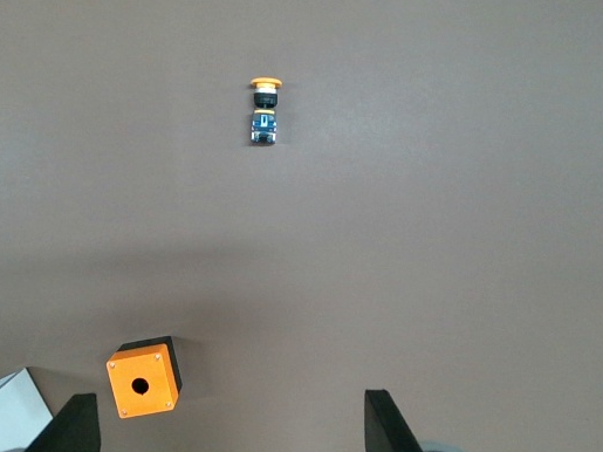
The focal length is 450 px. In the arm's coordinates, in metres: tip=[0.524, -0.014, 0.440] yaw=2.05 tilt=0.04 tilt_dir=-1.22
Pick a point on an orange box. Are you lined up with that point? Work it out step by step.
Orange box: at (143, 368)
Going straight down, the gripper lands at: (262, 242)
Error right in the picture ≈ -0.148 m
Error up in the picture ≈ -0.148 m
Picture right, in the arm's axes = (cos(yaw), sin(yaw)) = (cos(2.05), sin(2.05)) = (-0.461, 0.887)
Picture up, in the arm's axes = (-sin(yaw), cos(yaw)) = (-0.887, -0.461)
Move = error right × picture right + error up × picture up = -0.148 × (-0.461, 0.887) + (-0.148) × (-0.887, -0.461) = (0.200, -0.063) m
Target = tip + move = (0.524, -0.014) + (0.200, -0.063) = (0.724, -0.077) m
Distance to move = √(0.200² + (-0.063)²) = 0.210 m
Lined up (within 0.02 m)? 0.210 ≥ 0.02, so no
